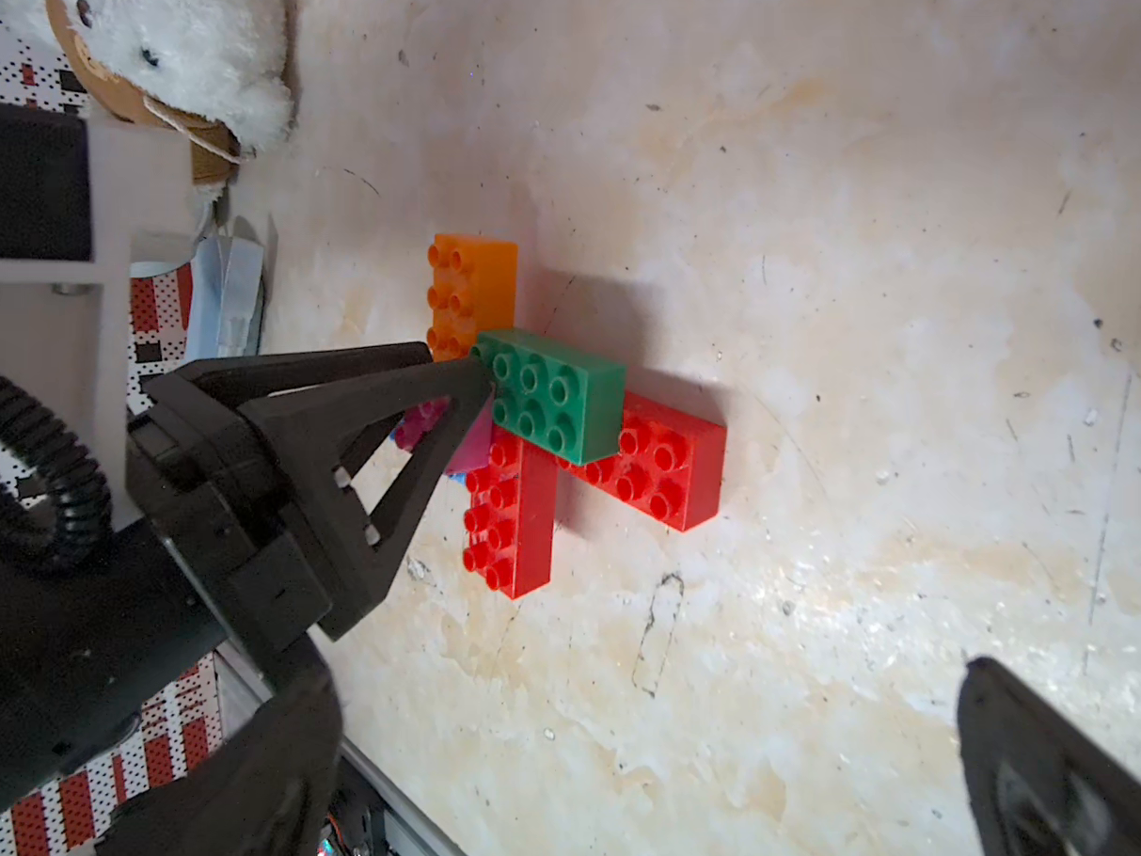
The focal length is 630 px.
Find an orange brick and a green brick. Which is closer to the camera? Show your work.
Orange brick: pixel (471, 295), depth ≈ 24.9 cm
Green brick: pixel (559, 389), depth ≈ 21.6 cm
Comparison: 21.6 < 24.9
Closer to the camera: green brick
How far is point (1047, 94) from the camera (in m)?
0.150
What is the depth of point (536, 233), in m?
0.276
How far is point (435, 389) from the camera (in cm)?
21.3
